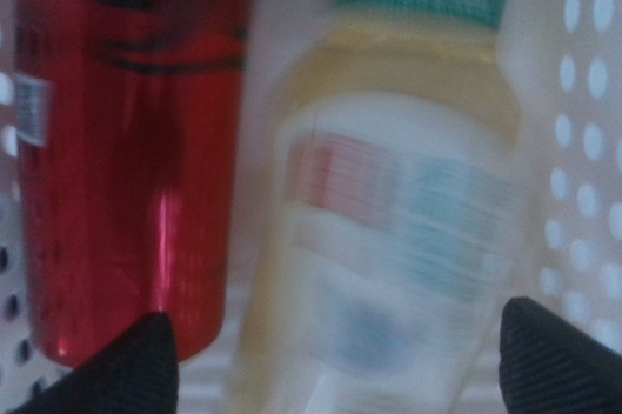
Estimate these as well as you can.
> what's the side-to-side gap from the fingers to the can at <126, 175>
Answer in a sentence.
To be in line with the can at <126, 175>, the fingertips should slide 6.3 centimeters left.
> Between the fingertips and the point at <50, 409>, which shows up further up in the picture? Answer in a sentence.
In the picture, the fingertips appear further up.
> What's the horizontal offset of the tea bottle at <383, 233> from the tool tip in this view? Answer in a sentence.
The side offset from the fingertips to the tea bottle at <383, 233> works out to 1.6 centimeters right.
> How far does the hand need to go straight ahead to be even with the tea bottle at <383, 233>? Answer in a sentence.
Depth-wise, along the approach, the tea bottle at <383, 233> lies in front of the fingers by 6.6 centimeters.
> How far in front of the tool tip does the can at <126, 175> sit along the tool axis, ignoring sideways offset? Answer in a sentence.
Along the gripper's pointing direction, the can at <126, 175> lies ahead of the fingertips by 5.2 centimeters.
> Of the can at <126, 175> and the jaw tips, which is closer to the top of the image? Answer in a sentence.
The can at <126, 175> is nearer the top of the image than the jaw tips.
